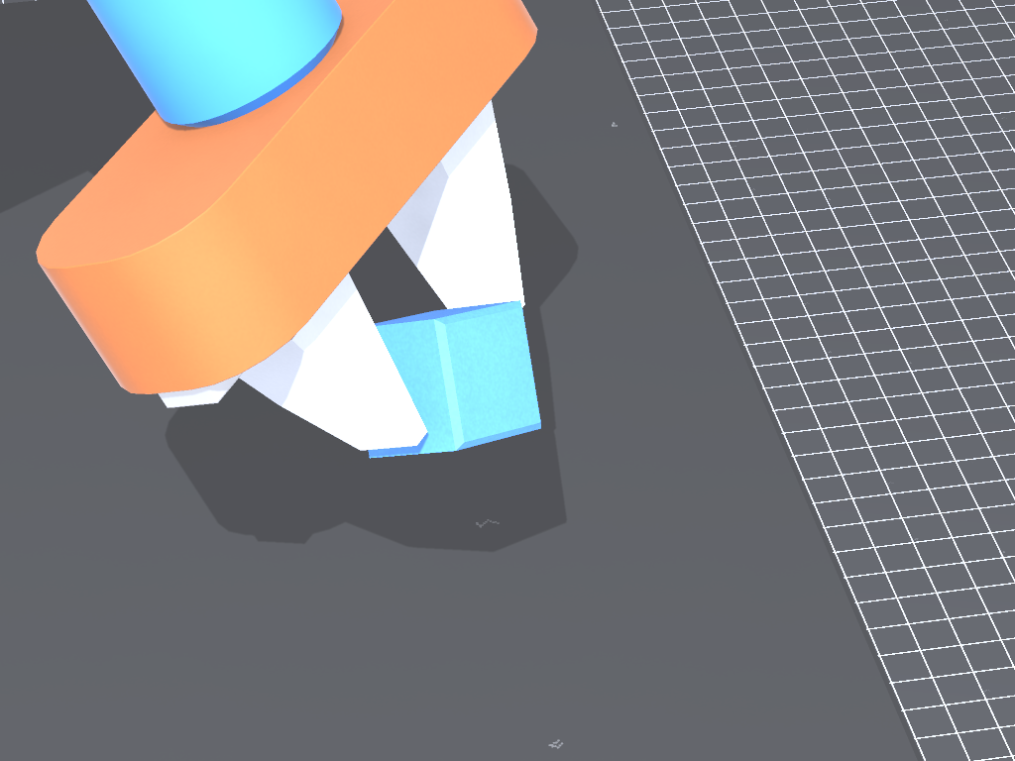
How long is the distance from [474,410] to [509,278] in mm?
34

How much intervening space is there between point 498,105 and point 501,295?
30.5 cm

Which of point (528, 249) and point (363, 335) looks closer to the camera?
point (363, 335)

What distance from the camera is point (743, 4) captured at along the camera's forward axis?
2.458 meters

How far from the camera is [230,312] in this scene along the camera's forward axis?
672 millimetres

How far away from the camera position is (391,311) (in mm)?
960

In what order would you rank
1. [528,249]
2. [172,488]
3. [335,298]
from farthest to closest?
[528,249]
[172,488]
[335,298]

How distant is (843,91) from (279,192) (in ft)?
5.622

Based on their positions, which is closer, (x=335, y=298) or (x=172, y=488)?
(x=335, y=298)

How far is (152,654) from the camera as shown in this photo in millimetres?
844

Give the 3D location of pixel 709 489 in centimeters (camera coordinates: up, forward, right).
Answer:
(-2.8, 89.6, 5.1)

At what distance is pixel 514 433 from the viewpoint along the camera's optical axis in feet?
2.432

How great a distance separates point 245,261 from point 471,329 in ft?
0.248

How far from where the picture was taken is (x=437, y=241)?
747 millimetres

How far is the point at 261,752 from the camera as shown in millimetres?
816

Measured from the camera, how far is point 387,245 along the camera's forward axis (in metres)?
0.987

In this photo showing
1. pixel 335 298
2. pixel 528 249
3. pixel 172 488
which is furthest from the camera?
pixel 528 249

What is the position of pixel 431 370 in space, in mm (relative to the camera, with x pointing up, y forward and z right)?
(2, 729, -16)

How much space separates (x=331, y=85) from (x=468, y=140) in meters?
0.054

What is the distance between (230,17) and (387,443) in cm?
9.9

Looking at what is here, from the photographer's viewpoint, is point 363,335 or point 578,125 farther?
point 578,125

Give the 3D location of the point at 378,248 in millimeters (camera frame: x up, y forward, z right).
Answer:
(37, 986, -36)

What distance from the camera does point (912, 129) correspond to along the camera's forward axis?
7.625 feet
